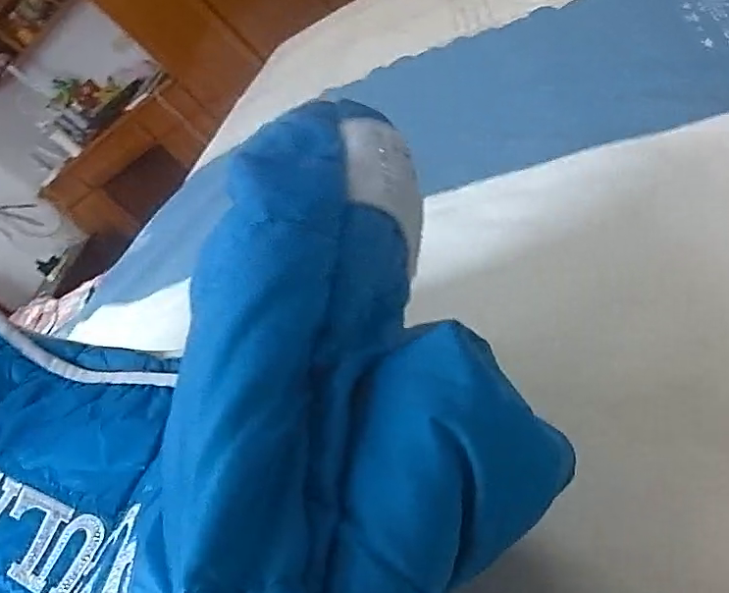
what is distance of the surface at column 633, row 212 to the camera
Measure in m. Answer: 0.317 m or so.
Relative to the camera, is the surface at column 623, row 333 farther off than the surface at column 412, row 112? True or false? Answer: False
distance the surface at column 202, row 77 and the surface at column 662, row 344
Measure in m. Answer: Looks like 2.408 m.
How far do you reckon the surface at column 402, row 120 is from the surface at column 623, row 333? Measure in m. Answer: My estimate is 0.361 m.
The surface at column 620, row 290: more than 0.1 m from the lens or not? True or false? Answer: True
